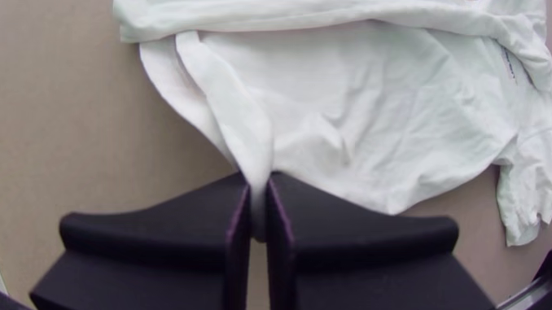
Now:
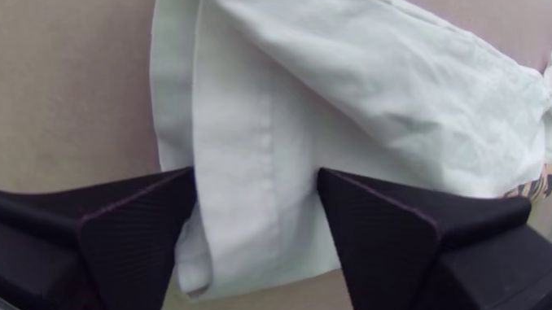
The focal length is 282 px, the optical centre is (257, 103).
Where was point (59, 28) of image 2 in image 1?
out of view
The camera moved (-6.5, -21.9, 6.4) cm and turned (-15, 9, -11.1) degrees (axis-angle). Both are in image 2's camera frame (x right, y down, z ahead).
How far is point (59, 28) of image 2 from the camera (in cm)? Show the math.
Match in image 1: out of view, so can't triangulate
Estimated depth: about 9.5 cm
